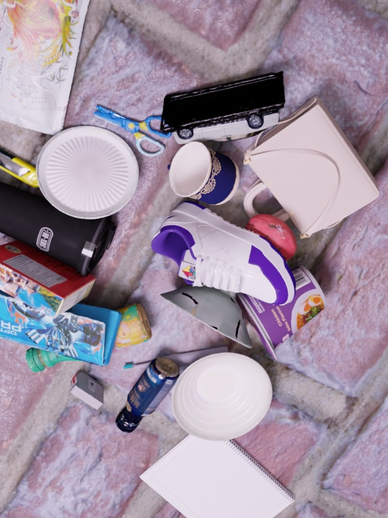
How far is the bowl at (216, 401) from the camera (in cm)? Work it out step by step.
Edges: (171, 393), (272, 393)
Real size across the view ≈ 17.8 cm
Apparent size = 272 − 171 = 101 px
Focal length ≈ 660 px
Distance from the camera = focal length × real size / apparent size = 660 × 17.8 / 101 = 116.3 cm
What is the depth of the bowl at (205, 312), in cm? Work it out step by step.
Edges: (161, 294), (251, 346)
Real size across the view ≈ 16.8 cm
Apparent size = √((251 − 161)² + (346 − 294)²) = 104 px
Distance from the camera = focal length × real size / apparent size = 660 × 16.8 / 104 = 106.6 cm
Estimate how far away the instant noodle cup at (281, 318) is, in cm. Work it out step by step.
Edges: (254, 328), (322, 290)
Real size across the view ≈ 13.0 cm
Apparent size = √((322 − 254)² + (328 − 290)²) = 78 px
Distance from the camera = focal length × real size / apparent size = 660 × 13.0 / 78 = 110.0 cm
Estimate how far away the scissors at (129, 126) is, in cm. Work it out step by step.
Edges: (98, 104), (159, 155)
Real size across the view ≈ 12.6 cm
Apparent size = √((159 − 98)² + (155 − 104)²) = 80 px
Distance from the camera = focal length × real size / apparent size = 660 × 12.6 / 80 = 104.0 cm
